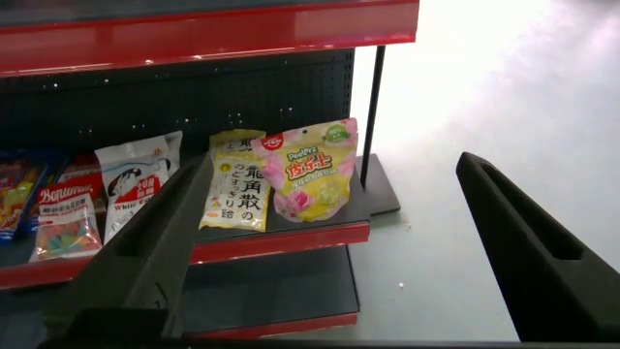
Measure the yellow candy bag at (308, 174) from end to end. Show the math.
True size ≈ 15.1 cm
Opposite edges: (270, 183), (354, 164)
Size in pixels = √((354 - 270)² + (183 - 164)²) = 86 px
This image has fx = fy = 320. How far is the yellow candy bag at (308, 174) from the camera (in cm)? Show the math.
Depth = focal length · true size / size in pixels = 320 · 15.1 / 86 = 56.2 cm
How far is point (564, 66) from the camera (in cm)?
171.0
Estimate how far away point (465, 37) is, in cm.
185.3
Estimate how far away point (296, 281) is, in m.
0.96
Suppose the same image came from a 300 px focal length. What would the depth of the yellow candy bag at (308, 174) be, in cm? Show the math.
Depth = focal length · true size / size in pixels = 300 · 15.1 / 86 = 52.7 cm
